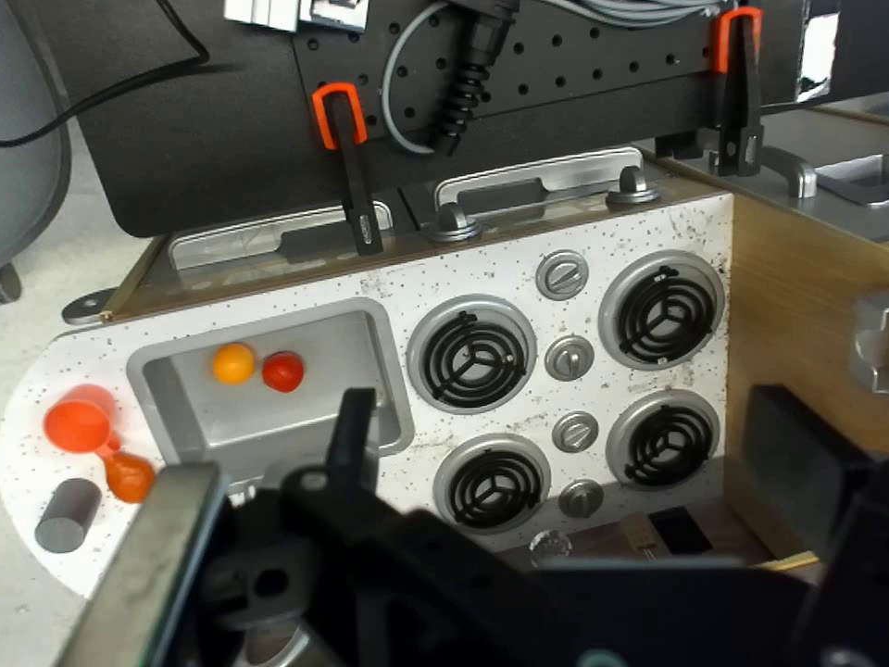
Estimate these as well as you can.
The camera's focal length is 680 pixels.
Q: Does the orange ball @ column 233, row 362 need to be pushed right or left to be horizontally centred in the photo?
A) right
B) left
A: A
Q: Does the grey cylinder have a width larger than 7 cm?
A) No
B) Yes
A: A
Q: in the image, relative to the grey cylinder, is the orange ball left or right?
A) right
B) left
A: A
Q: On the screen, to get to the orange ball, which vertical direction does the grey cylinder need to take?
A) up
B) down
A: A
